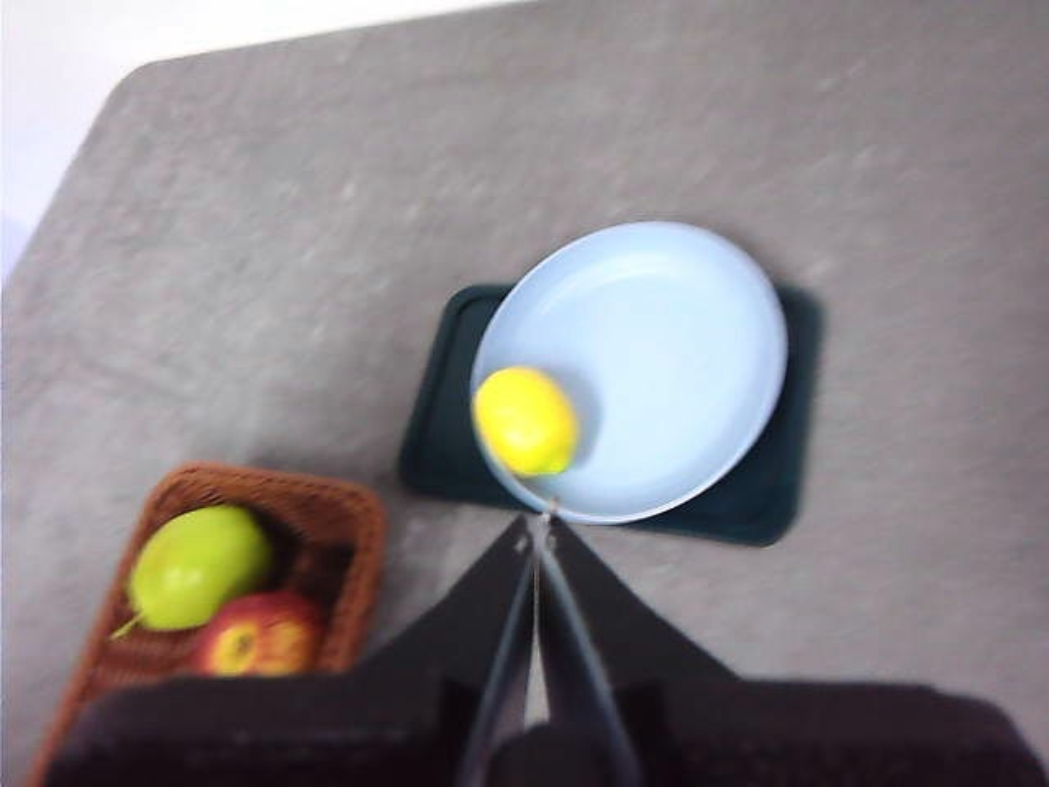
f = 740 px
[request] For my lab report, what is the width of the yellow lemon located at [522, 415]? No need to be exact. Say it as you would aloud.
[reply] six centimetres
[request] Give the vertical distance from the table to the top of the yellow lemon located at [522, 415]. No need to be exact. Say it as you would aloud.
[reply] six centimetres
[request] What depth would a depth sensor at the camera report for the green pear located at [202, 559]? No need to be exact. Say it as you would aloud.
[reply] forty-six centimetres
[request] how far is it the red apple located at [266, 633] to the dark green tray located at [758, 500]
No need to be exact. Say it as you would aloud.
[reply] twenty-nine centimetres
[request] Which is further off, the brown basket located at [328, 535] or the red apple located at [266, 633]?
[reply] the brown basket
